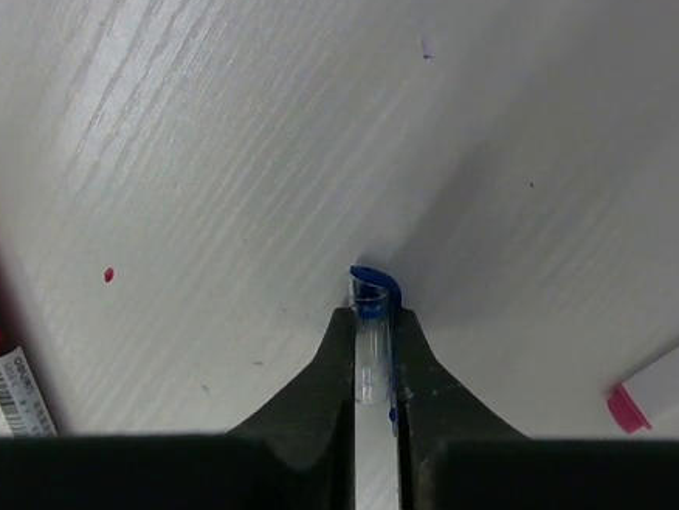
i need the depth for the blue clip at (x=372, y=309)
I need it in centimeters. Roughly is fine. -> 15
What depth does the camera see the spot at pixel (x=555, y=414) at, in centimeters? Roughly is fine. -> 16
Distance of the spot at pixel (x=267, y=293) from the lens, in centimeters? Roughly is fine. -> 15
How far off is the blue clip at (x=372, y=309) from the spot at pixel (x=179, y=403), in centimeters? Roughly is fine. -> 6
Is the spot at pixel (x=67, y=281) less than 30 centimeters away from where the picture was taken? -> Yes.
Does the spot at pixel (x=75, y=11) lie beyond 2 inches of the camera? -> Yes.
